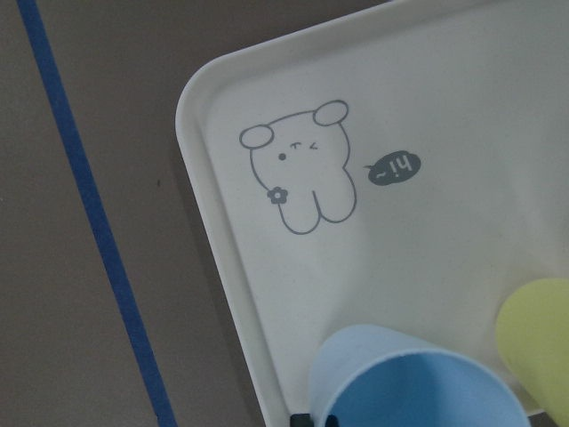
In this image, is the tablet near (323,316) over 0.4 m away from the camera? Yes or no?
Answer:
I can't see the tablet here.
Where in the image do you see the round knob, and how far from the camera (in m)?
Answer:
I'd need a view that shows the round knob, and this one doesn't.
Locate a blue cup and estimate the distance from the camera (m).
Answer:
(408,386), 0.227 m
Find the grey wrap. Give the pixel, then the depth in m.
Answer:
The camera can't see the grey wrap from here.
